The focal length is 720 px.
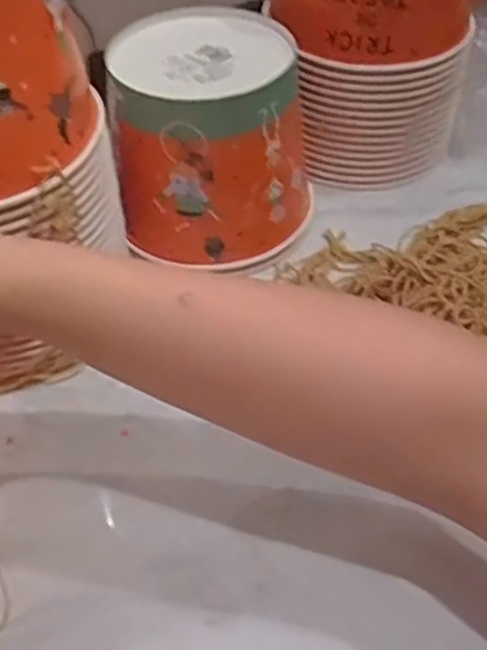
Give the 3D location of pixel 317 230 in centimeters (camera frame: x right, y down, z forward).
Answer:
(6.1, -7.9, 60.3)

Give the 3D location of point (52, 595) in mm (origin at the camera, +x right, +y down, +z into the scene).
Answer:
(-102, 143, 391)

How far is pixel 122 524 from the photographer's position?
41.5 cm

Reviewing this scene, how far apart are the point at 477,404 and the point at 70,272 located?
0.582 feet

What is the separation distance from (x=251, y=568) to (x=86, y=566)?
9.0 centimetres

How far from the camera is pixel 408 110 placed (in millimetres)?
556

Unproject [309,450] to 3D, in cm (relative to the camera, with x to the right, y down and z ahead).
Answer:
(2.9, 5.6, 33.3)

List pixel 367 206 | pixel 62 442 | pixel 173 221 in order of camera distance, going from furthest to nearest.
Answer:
pixel 367 206, pixel 173 221, pixel 62 442

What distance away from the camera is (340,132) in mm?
569

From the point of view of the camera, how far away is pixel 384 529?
41.2 centimetres

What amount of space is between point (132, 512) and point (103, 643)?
0.070m

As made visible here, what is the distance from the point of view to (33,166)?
0.374 m

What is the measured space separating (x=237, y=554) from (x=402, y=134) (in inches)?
13.61

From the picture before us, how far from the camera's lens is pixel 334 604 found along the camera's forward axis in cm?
38.8

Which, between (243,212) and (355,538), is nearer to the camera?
(355,538)

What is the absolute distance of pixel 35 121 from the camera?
364 mm

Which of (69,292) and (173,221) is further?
(173,221)

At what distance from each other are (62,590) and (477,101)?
0.499 meters

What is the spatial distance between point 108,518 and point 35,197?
18.5cm

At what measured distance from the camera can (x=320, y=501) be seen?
0.422 metres

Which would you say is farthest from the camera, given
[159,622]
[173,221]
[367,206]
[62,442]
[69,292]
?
[367,206]

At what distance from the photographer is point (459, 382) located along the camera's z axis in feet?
1.010
